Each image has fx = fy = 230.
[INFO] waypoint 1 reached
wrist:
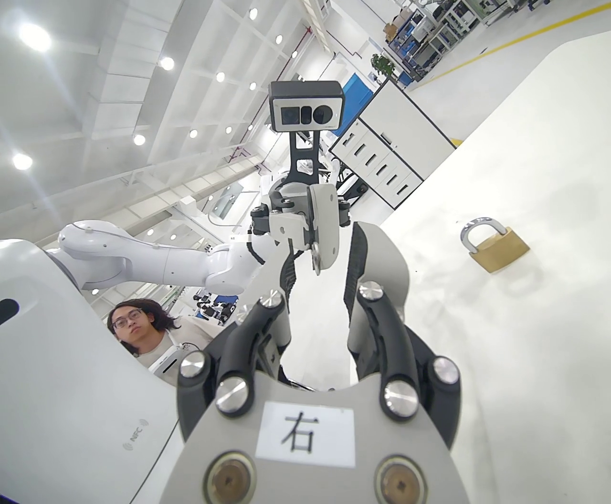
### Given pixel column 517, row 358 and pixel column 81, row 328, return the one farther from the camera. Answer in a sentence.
Pixel column 81, row 328 is farther.

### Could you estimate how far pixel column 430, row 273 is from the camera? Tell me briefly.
12.8 in.

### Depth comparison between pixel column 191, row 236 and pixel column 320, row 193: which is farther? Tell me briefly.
Farther: pixel column 191, row 236

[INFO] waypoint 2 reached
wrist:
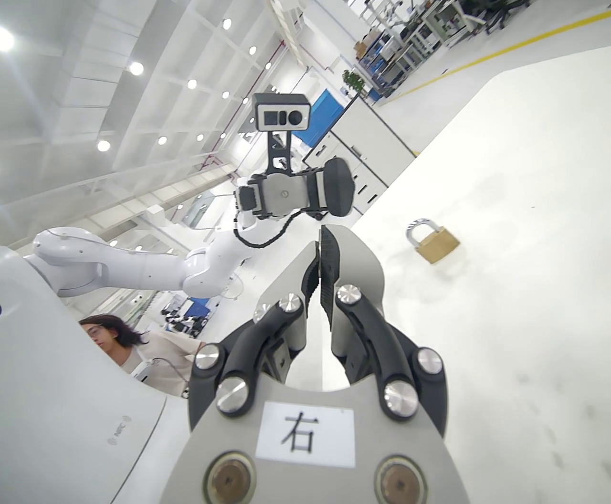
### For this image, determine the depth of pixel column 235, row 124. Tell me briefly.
Around 236.6 in.

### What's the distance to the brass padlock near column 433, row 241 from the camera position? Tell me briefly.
Depth: 11.1 in.

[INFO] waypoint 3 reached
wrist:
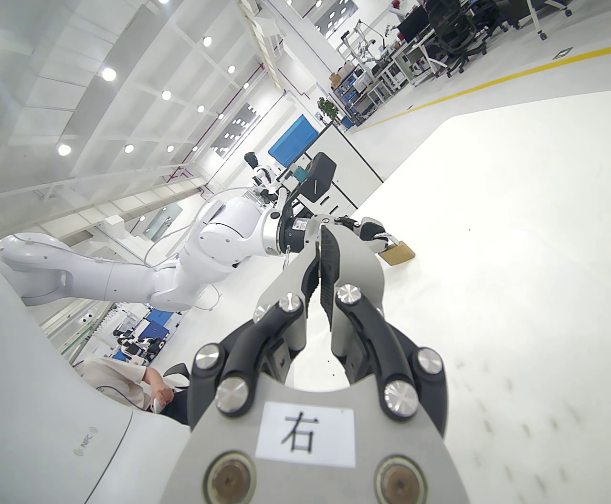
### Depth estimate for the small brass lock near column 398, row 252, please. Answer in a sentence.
The depth is 13.3 in.

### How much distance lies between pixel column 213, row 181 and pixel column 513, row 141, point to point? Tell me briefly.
Close to 254.6 in.

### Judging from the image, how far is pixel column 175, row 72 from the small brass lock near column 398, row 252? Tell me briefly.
roughly 213.8 in

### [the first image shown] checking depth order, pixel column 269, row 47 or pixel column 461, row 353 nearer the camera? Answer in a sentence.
The closer one is pixel column 461, row 353.

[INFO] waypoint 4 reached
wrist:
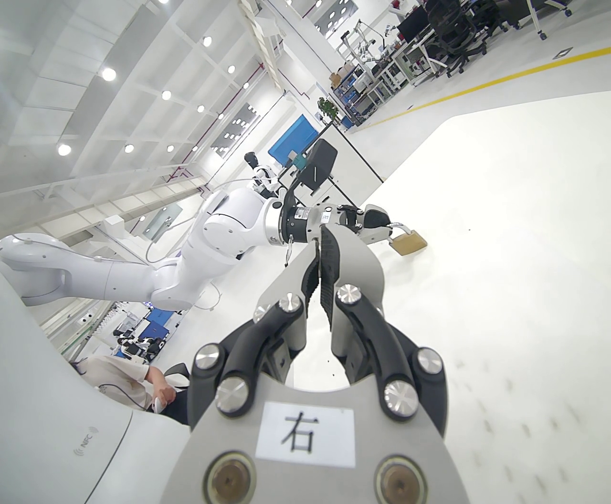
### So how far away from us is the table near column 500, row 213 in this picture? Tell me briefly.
Around 10.4 in.

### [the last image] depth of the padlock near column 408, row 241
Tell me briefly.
Maybe 13.3 in.

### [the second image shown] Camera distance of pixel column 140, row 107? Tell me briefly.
Estimated at 140.6 in.

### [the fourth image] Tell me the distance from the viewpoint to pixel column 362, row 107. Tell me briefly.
Close to 221.3 in.

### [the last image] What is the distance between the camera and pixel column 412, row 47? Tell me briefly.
147.5 in, roughly.

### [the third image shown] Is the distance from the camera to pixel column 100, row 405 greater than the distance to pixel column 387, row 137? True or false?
false

